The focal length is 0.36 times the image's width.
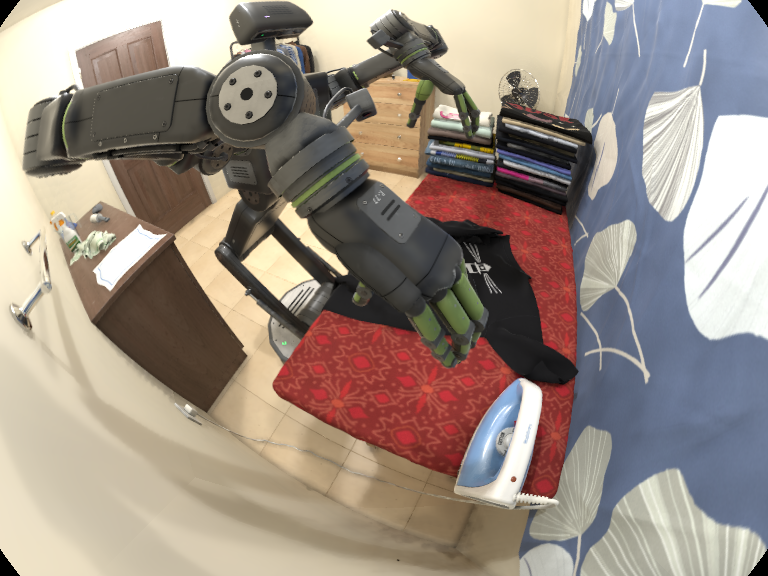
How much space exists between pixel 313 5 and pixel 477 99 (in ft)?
6.751

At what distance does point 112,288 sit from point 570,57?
280.4cm

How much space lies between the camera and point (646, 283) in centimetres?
35.8

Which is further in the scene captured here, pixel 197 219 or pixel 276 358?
pixel 197 219

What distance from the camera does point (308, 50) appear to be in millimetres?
2116

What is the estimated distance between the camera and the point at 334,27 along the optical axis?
6.495 ft

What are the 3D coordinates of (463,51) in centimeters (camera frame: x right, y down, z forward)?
(70.9, -211.0, 179.7)

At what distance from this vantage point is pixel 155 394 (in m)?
0.580

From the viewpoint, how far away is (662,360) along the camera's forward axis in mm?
262

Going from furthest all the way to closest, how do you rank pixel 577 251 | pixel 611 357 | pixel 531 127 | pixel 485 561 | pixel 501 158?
pixel 501 158
pixel 577 251
pixel 531 127
pixel 485 561
pixel 611 357

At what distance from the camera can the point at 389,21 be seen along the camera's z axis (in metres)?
0.328

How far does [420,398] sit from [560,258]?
1.932ft

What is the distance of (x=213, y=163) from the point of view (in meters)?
0.412

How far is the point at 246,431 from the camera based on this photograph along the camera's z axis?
1075 mm

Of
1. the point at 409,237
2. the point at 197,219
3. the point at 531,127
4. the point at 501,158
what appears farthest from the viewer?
the point at 197,219

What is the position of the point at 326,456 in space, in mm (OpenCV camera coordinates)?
(-244, 715, 1023)

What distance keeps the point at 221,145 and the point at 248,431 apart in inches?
46.92

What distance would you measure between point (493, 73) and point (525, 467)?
2766mm

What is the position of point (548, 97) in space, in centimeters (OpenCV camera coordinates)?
(145.2, -168.1, 176.5)

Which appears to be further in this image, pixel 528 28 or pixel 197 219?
pixel 197 219

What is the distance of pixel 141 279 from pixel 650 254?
53.23 inches

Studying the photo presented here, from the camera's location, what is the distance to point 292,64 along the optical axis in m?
0.121

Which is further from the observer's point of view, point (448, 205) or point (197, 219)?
point (197, 219)
